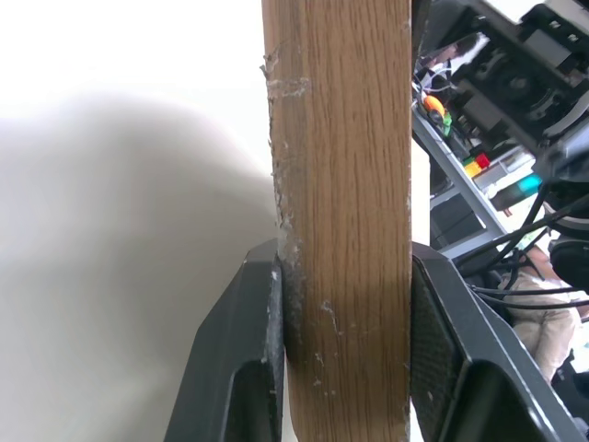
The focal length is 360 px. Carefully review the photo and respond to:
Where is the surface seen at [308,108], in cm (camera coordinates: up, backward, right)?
(2.1, -6.8, 0.3)

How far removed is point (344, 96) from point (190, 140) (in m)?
0.098

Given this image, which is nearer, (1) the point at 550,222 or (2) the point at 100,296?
(2) the point at 100,296

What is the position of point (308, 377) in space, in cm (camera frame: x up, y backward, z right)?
(-3.2, -7.4, 0.3)

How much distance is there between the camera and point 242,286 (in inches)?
2.62

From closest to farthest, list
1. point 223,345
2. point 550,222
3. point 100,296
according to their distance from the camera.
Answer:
point 223,345
point 100,296
point 550,222

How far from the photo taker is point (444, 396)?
2.36 inches

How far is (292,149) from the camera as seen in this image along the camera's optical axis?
70 mm

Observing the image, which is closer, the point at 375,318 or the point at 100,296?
the point at 375,318

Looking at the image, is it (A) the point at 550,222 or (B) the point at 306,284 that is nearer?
(B) the point at 306,284

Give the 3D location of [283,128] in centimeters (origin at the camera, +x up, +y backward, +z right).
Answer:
(1.8, -7.0, -0.2)

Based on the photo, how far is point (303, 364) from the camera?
7.3 centimetres

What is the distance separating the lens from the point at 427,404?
2.63 inches

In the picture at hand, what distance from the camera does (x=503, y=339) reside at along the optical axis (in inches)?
2.33

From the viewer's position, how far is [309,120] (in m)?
0.068

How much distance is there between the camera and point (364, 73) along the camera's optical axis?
0.068m

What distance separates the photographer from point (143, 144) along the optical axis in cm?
13.4

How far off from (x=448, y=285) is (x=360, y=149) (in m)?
0.030

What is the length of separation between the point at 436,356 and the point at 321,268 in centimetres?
2.5

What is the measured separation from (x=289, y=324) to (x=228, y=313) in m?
0.016

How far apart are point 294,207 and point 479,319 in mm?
38

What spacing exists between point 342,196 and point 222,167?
0.319 feet

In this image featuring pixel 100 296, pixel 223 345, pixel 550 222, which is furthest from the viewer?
pixel 550 222
